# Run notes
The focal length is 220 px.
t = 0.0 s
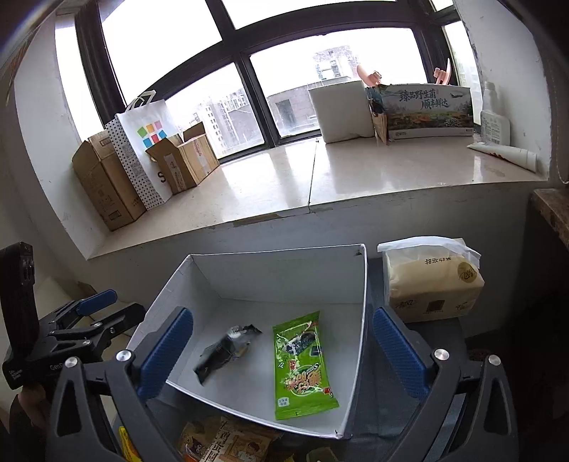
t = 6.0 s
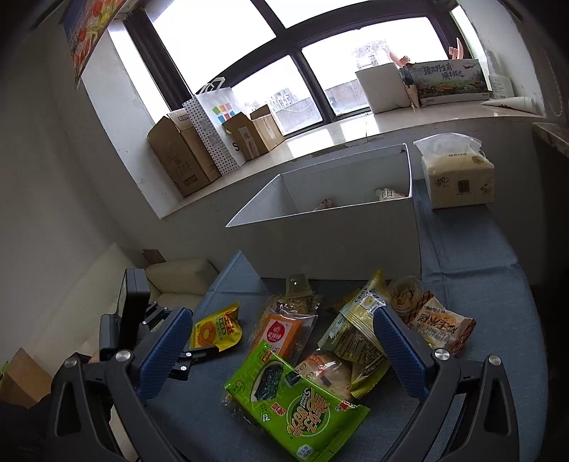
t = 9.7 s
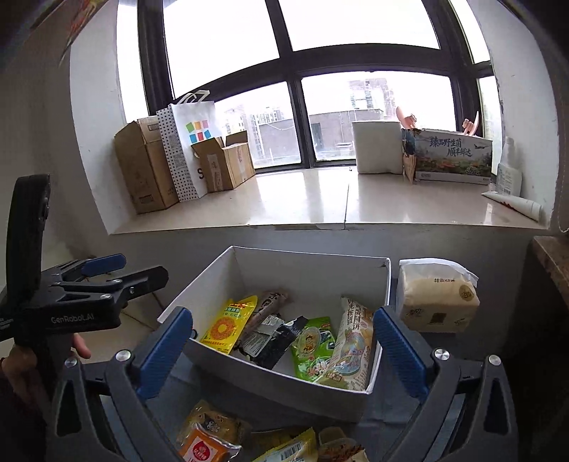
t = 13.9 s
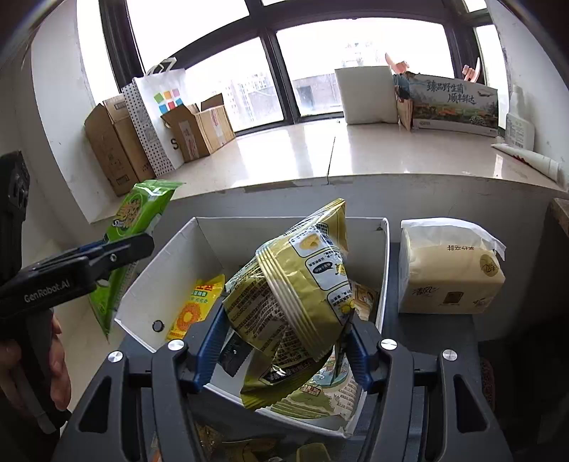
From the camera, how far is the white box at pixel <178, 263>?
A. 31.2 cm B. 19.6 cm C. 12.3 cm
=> A
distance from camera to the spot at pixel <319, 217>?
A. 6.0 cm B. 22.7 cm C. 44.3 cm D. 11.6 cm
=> D
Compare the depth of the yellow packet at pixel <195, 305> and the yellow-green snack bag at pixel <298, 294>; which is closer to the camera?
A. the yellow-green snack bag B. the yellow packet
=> A
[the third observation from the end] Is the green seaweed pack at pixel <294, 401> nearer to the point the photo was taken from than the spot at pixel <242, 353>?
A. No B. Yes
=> B
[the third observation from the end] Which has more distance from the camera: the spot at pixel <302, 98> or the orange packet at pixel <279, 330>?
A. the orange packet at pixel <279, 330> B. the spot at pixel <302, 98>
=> B
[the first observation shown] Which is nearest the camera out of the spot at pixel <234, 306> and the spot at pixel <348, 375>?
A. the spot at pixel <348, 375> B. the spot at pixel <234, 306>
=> A
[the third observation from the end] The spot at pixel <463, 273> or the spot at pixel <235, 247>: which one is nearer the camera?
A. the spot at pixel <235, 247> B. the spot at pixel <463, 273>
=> B
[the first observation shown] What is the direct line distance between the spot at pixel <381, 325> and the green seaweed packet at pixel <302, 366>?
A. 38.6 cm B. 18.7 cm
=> B
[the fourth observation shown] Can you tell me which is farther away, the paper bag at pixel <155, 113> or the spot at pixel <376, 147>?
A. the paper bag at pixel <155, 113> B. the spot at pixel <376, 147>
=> A
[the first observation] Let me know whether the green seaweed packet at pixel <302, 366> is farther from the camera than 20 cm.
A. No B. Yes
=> B
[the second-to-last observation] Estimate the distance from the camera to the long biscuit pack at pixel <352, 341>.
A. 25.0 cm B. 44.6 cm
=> A
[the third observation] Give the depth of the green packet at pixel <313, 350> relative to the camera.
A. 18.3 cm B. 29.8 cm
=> B
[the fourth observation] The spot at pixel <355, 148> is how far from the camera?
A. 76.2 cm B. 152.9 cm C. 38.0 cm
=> C
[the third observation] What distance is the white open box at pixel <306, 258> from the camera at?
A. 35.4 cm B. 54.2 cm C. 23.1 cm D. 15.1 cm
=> A
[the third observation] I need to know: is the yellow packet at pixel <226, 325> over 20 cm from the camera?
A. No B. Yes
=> B
